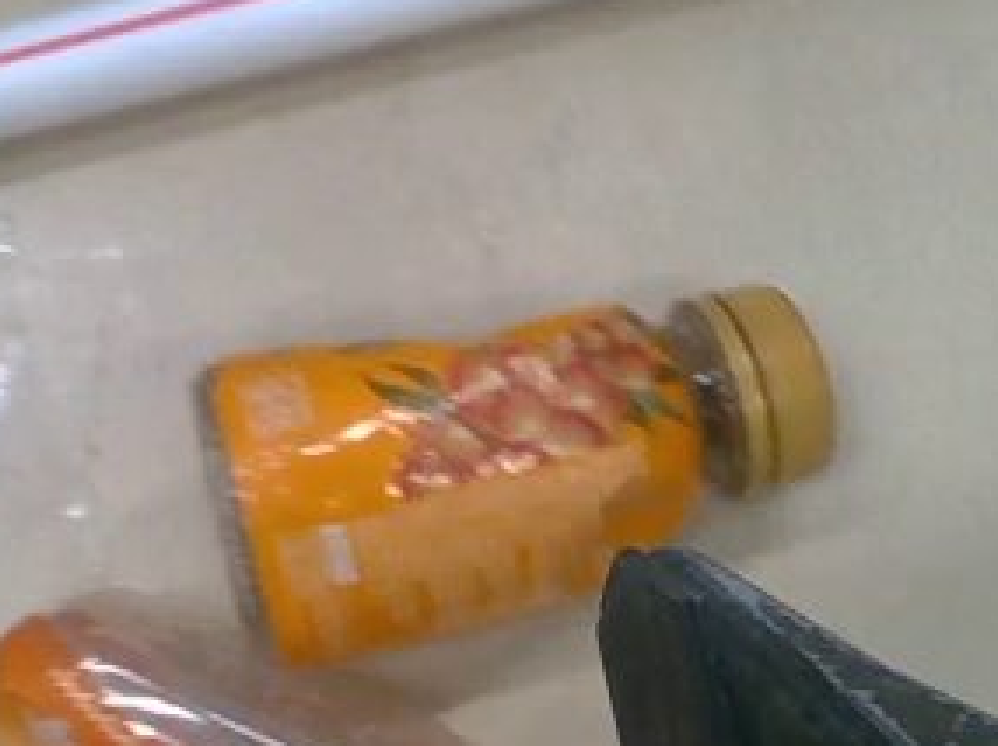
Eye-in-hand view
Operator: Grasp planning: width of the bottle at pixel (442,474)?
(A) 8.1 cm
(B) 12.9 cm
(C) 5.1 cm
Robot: C
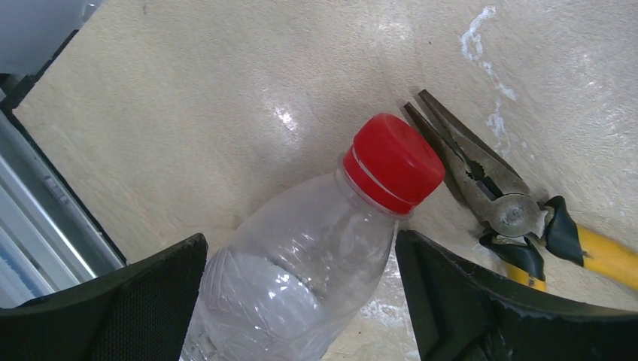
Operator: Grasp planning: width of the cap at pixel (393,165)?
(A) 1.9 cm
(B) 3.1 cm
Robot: B
